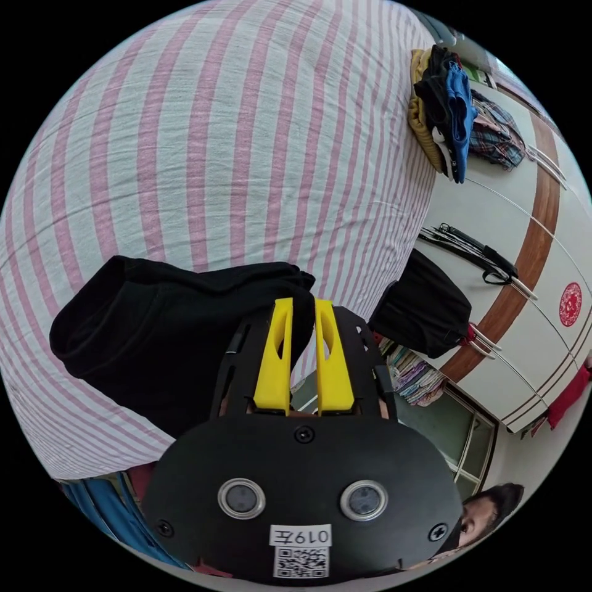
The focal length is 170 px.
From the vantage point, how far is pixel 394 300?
1.242m

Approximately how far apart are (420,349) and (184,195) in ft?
5.410

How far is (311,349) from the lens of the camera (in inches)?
16.29

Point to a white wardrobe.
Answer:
(542, 203)

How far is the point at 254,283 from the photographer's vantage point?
18.3 cm

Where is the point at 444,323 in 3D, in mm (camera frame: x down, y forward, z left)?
(181, 1016, -1092)

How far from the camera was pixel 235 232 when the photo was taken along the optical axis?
156 mm

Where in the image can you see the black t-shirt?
(154, 327)

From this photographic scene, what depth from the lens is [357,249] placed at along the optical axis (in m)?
0.323

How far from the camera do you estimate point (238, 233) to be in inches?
6.25

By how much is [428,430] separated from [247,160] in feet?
8.965

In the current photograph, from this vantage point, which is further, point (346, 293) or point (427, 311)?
point (427, 311)

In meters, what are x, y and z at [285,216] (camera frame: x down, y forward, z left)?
(-0.093, 0.182, 0.013)

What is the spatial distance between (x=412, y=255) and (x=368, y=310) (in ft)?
2.512

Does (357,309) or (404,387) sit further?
(404,387)

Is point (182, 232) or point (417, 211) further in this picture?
point (417, 211)

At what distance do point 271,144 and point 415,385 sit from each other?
2.293 m

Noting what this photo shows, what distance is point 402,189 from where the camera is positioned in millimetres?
322

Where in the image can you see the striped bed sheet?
(203, 135)

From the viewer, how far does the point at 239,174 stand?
12.4 cm
